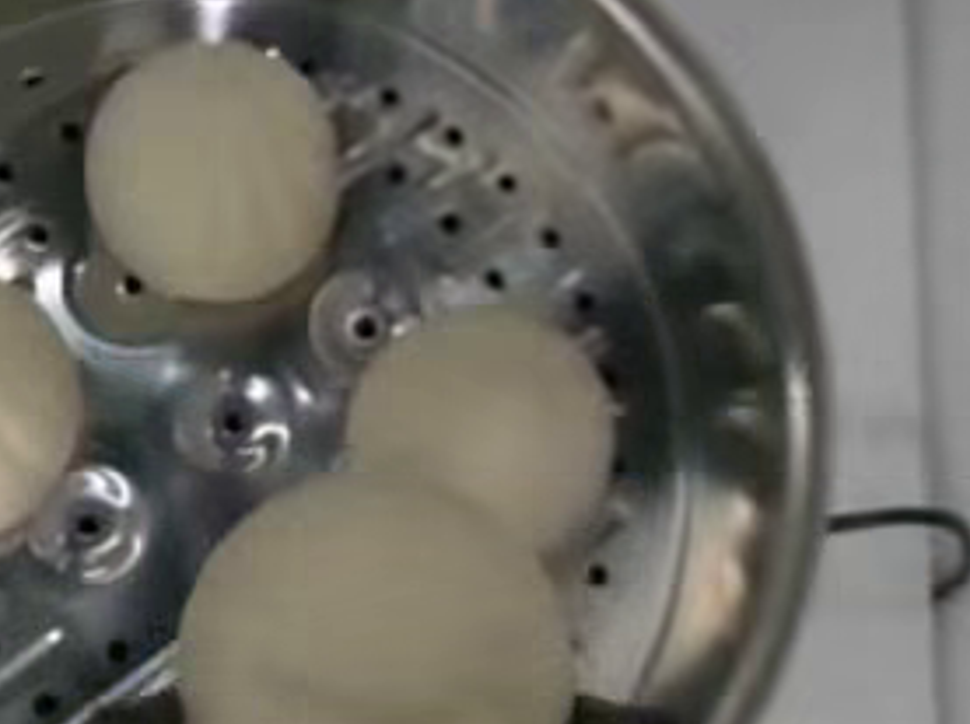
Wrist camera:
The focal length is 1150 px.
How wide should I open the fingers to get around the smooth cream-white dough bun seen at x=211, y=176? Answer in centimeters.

7.2

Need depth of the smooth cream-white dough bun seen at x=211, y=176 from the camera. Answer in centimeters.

31.3

